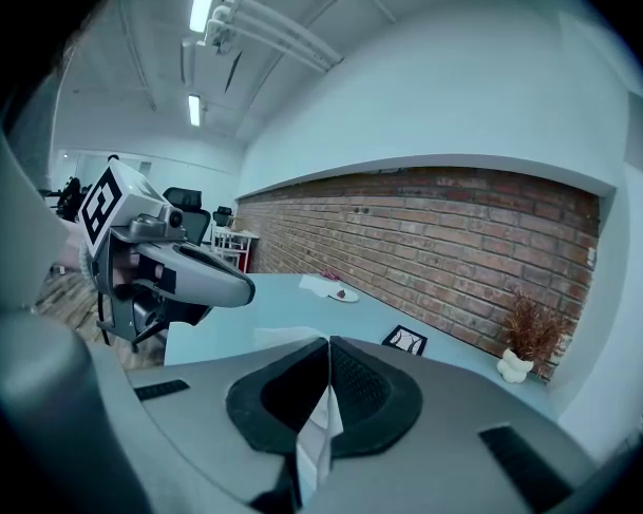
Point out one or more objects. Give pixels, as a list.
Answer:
- tissue (323, 433)

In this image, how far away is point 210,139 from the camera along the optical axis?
324.3 centimetres

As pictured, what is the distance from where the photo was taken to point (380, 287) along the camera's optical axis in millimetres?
757

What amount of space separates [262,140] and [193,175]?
2.333m

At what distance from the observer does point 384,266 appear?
2.463ft

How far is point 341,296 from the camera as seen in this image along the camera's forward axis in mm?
683

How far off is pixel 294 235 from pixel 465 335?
1.393 metres

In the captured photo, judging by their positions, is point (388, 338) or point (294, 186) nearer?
point (388, 338)

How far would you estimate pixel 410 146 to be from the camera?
0.542 m

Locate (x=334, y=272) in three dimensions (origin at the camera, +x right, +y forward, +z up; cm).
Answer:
(8.2, 101.9, -10.2)

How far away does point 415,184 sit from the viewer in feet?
2.127

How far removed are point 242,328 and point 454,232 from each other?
79.2 cm

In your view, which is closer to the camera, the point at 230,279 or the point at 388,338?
the point at 230,279

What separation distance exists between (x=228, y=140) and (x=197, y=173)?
3.915 feet

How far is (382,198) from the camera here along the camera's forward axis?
0.785 metres

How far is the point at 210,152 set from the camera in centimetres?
334.9

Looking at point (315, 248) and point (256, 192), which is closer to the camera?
point (315, 248)

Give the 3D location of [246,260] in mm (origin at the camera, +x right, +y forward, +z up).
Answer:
(-1149, 2335, -46)
